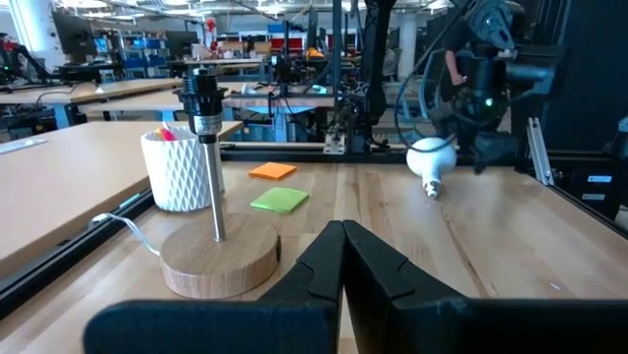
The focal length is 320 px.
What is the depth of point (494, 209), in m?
0.517
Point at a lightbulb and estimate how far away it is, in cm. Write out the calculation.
Position in the image: (430, 160)
Opposite edges: (428, 138), (437, 194)
Size in the image = √((437 - 428)² + (194 - 138)²) = 57 px
Real size ≈ 10.1 cm
Distance = focal length · real size / size in the image = 320 · 10.1 / 57 = 56.7 cm
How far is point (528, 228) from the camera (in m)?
0.459
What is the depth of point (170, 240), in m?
0.387
